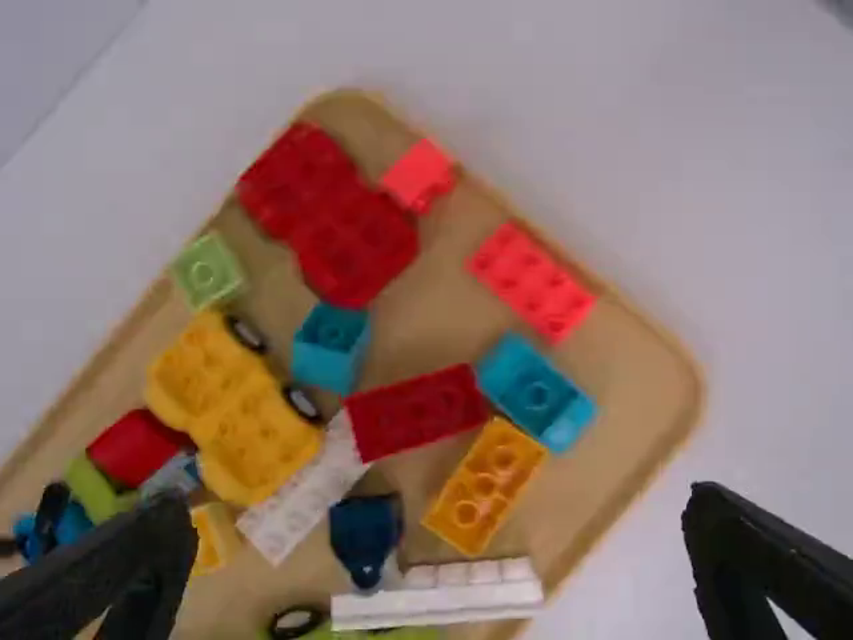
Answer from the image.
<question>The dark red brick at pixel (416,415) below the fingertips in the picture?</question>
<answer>No.</answer>
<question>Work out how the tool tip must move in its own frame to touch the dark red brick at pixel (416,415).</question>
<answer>The fingertips will meet the dark red brick at pixel (416,415) after a gripper-frame move of 0.4 inches to the left, 3.1 inches down and 5.4 inches forward.</answer>
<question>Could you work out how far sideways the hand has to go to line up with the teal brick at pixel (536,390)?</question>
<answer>The left/right displacement of the teal brick at pixel (536,390) relative to the tool tip is 1.9 inches to the right.</answer>
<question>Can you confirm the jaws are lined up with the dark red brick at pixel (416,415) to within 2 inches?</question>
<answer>No</answer>
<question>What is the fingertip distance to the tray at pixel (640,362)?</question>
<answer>Measured from the fingertips, the tray at pixel (640,362) is 8.3 inches away.</answer>
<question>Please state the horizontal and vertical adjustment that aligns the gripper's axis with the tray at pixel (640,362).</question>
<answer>The alignment correction needed for the tray at pixel (640,362) in the gripper frame is 4.2 inches to the right and 2.6 inches down.</answer>
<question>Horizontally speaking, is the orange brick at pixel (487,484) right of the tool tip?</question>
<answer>Yes</answer>
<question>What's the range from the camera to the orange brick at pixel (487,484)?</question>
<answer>The orange brick at pixel (487,484) is at a depth of 10.1 inches.</answer>
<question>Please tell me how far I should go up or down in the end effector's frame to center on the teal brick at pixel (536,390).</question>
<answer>The up/down move of the end effector in its own frame that lines it up with the teal brick at pixel (536,390) is 2.8 inches down.</answer>
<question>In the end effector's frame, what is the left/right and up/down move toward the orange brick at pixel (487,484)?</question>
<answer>To line the gripper up with the orange brick at pixel (487,484) in its own frame, it should move 0.9 inches to the right and 4.4 inches down.</answer>
